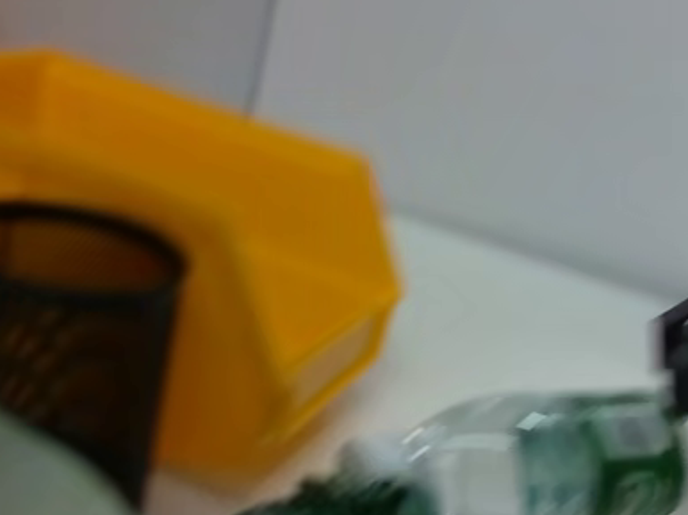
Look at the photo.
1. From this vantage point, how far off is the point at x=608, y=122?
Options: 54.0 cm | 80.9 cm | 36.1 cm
80.9 cm
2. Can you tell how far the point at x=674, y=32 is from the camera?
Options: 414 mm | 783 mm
783 mm
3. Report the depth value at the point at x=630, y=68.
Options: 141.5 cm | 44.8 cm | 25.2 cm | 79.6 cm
79.6 cm
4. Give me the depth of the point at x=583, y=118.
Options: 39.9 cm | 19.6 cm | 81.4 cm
81.4 cm
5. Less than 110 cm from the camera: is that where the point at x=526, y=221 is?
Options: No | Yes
Yes
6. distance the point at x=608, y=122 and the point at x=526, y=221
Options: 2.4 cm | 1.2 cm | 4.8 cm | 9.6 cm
9.6 cm
